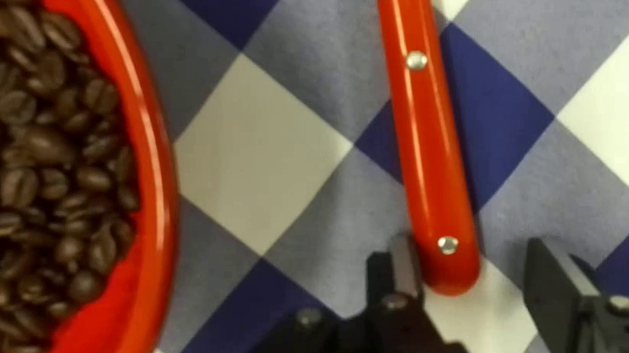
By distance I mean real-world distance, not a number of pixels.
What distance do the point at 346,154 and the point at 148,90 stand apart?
65 mm

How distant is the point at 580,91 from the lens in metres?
0.156

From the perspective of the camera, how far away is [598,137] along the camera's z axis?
6.19 inches

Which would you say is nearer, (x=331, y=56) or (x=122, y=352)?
(x=122, y=352)

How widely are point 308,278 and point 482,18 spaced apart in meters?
0.090

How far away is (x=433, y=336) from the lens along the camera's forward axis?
0.362 ft

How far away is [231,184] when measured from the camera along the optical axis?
168 mm

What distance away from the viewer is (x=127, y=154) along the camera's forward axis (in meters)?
0.152

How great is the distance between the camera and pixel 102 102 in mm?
150

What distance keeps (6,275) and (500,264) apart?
0.447ft

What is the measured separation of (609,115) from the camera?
0.156 metres

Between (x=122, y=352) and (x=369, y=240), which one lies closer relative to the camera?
(x=122, y=352)

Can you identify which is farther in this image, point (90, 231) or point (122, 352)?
point (90, 231)

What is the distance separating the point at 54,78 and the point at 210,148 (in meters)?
0.042

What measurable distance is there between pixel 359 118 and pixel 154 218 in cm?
6.7

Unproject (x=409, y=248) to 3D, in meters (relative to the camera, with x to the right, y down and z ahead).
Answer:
(0.026, 0.020, 0.154)

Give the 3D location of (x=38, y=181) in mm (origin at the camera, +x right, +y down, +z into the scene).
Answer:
(-70, 2, 153)

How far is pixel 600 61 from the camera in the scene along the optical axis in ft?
0.506

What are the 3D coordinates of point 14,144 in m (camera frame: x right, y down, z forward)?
(-0.078, -0.008, 0.156)

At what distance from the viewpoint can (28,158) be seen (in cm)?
15.4

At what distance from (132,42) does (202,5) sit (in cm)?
5.2
